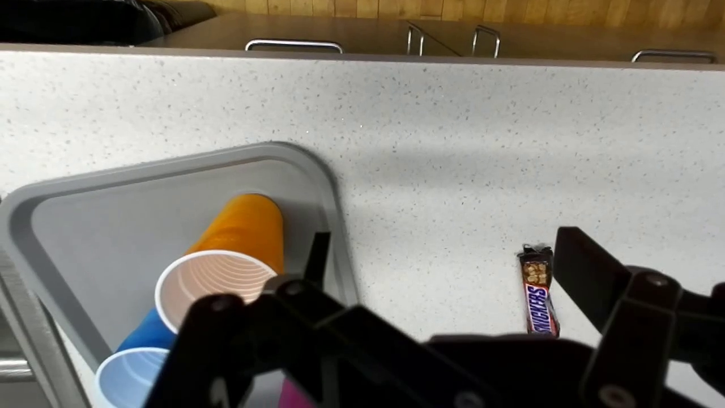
which nearer the spot at pixel (233, 144) or the spot at pixel (636, 24): The spot at pixel (233, 144).
which nearer the spot at pixel (30, 345) or the spot at pixel (707, 101): The spot at pixel (707, 101).
which nearer the spot at pixel (493, 222) or the spot at pixel (238, 275): The spot at pixel (238, 275).
straight-line distance the spot at pixel (238, 275) to the spot at pixel (451, 153): 22 centimetres.
line length the spot at pixel (493, 222) to the spot at pixel (233, 144): 26 centimetres.
camera depth of the spot at pixel (451, 153): 38 centimetres.
true distance the spot at pixel (636, 24) to the spot at pixel (707, 101): 129 centimetres.
